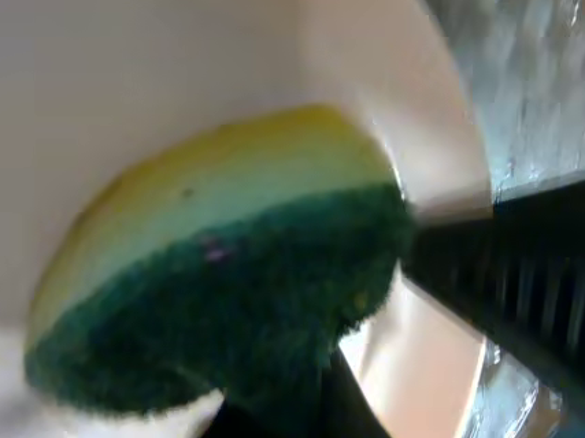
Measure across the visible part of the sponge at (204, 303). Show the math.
Real size ≈ 7.1 cm
Opposite edges: (142, 415), (315, 105)
Size in pixels = √((315 − 142)² + (415 − 105)²) = 355 px
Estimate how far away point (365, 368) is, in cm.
12.8
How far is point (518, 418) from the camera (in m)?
0.184
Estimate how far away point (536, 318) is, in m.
0.097
